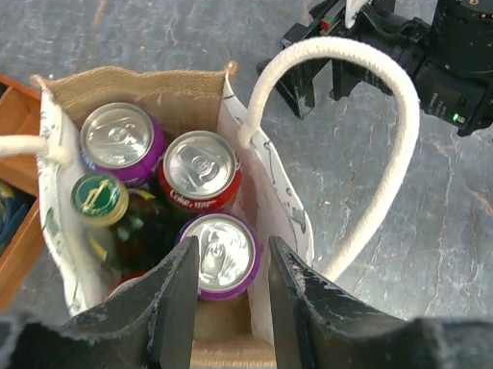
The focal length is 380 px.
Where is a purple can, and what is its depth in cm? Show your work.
Location: (121, 139)
Opposite edges: (84, 124), (160, 158)
Apparent size = √((160 − 84)² + (158 − 124)²) = 83 px
Actual size ≈ 6.2 cm
Depth = focal length × actual size / apparent size = 380 × 6.2 / 83 = 28.4 cm
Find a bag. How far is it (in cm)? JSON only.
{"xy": [187, 101], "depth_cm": 28.7}
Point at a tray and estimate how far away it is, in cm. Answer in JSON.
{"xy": [14, 115], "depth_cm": 37.7}
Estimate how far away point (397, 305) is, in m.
0.38
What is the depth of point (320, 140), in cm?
41.9
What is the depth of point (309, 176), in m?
0.41
